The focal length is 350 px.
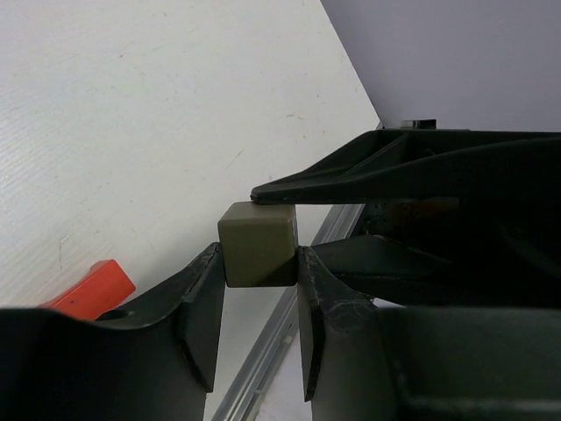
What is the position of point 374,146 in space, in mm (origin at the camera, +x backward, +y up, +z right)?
(-174, 34, 51)

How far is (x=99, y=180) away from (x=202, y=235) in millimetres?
106

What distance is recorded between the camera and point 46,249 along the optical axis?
0.246 metres

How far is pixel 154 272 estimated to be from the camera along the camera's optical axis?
30.1 centimetres

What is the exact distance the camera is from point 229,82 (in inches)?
15.55

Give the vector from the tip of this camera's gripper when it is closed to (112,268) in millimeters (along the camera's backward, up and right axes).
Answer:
(-100, -23, -112)

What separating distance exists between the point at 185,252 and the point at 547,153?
0.928 ft

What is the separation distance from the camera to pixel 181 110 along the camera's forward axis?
34.4 centimetres

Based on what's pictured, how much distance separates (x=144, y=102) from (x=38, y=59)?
8.4 cm

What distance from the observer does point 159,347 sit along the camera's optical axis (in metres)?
0.063

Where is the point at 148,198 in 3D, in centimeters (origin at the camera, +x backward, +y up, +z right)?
(-30.7, 1.4, -11.2)

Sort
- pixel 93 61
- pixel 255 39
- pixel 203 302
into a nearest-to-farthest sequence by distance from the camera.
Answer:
pixel 203 302, pixel 93 61, pixel 255 39

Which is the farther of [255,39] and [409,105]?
[409,105]

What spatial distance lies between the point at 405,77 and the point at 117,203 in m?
0.586

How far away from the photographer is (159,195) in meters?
0.315

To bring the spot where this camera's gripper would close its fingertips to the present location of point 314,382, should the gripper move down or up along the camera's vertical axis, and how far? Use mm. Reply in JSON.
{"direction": "down", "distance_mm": 26}

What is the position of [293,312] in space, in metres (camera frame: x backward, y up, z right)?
(-0.417, -0.120, 0.023)

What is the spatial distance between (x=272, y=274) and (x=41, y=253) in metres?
0.196

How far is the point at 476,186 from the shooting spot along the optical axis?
119 mm

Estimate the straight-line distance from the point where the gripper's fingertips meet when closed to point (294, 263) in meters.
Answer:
0.018

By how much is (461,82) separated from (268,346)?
1.868ft

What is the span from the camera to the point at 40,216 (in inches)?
9.69

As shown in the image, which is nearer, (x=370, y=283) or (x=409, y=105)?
(x=370, y=283)

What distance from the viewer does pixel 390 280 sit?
0.142 meters

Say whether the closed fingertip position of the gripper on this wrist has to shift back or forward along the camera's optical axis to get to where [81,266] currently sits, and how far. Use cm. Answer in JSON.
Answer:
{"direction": "forward", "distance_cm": 11.1}

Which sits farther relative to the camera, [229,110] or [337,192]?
[229,110]

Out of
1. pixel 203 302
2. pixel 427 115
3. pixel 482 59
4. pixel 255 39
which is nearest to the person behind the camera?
pixel 203 302
